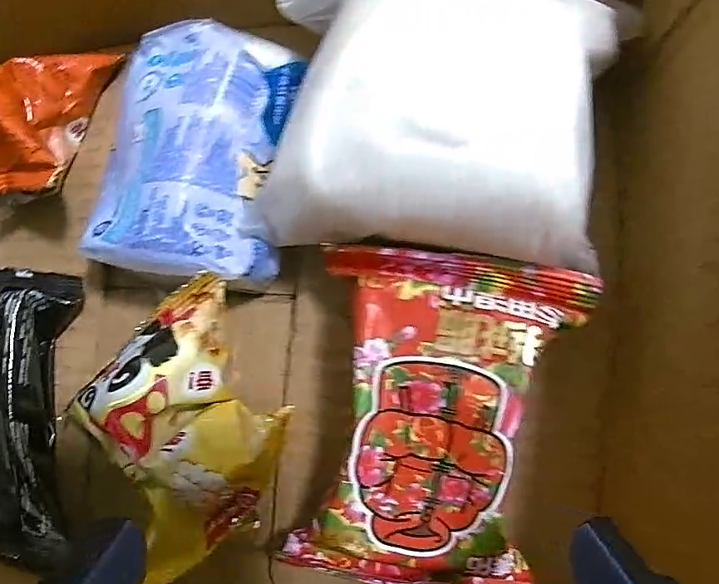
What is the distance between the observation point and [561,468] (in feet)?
0.544

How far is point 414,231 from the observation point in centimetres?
14.2

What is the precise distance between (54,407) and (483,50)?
19.8cm

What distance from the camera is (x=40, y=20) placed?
0.574ft

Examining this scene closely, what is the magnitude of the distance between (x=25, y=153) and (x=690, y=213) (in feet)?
0.721

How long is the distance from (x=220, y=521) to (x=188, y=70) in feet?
0.493

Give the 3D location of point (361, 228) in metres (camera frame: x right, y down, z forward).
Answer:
(0.000, -0.018, 0.146)

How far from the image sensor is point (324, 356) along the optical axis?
0.179 meters

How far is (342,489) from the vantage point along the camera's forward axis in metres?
0.144

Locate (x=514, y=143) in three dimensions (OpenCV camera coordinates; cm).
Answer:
(3.9, -3.9, 12.5)

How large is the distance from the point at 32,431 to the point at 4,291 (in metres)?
0.057

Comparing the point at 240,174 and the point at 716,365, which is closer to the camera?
the point at 716,365

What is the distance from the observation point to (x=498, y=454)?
0.135 meters

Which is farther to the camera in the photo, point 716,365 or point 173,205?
point 173,205

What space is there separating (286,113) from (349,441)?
0.370ft

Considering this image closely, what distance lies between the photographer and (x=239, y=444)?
0.462 feet

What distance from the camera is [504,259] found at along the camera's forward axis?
0.147 metres

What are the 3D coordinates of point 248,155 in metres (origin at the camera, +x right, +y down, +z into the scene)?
(-0.037, -0.047, 0.167)

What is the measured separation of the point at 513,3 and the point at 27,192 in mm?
174

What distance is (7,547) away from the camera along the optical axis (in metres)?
0.154
